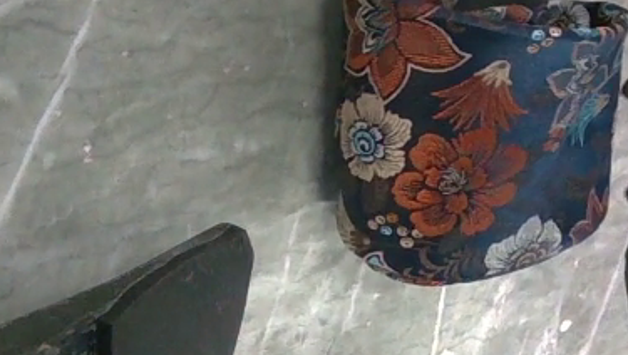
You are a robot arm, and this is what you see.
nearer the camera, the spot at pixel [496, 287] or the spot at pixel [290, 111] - the spot at pixel [290, 111]
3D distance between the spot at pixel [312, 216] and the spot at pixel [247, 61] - 2.0 inches
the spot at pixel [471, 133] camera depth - 6.6 inches
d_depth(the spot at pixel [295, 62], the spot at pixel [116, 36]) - 1.1 inches
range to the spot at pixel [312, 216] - 8.4 inches
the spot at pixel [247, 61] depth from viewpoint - 7.5 inches
